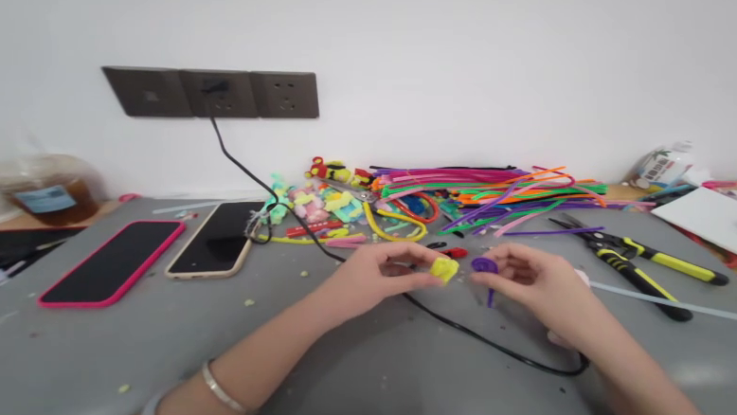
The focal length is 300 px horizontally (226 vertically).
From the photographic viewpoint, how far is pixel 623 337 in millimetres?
232

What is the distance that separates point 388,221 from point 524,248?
0.214 metres

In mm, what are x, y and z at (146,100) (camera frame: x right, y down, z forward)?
(-292, -188, 382)

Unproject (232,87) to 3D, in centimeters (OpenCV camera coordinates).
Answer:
(-18.2, -21.3, 37.5)

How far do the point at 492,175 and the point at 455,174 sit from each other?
0.074m

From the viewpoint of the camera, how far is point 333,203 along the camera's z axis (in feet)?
1.491

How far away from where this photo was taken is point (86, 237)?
0.455 metres

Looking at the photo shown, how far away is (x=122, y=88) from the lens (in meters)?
0.368

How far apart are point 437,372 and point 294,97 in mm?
438

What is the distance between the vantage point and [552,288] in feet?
0.845

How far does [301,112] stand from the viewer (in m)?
0.410

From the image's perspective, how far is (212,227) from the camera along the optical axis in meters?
0.682

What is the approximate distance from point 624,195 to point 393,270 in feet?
1.836

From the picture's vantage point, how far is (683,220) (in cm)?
46.1

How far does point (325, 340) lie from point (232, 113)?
385 mm

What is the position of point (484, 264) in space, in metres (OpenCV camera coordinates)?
(0.115, 0.073, 0.304)

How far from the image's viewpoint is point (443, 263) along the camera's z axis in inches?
11.01
